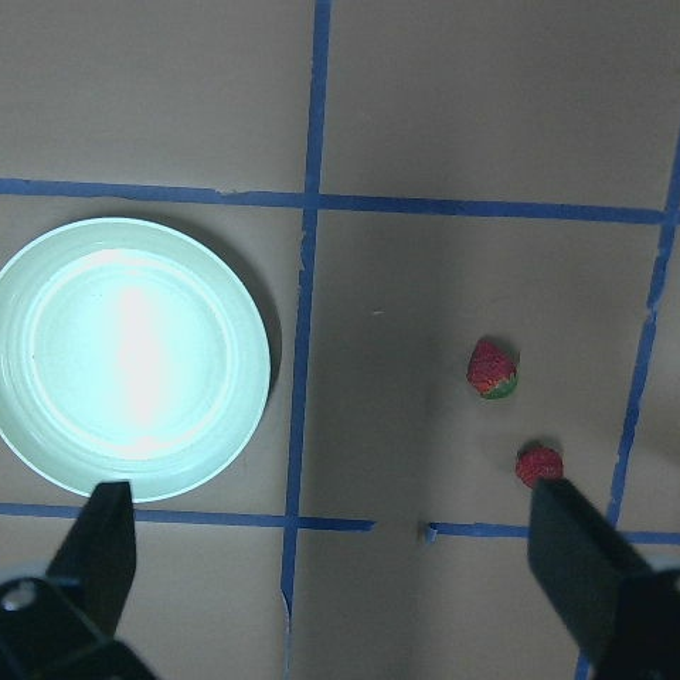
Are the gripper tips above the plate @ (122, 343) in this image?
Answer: No.
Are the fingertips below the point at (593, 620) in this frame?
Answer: No.
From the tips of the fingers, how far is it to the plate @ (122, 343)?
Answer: About 0.324m.
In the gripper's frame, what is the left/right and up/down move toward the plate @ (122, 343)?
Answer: Left 0.129m, then down 0.027m.
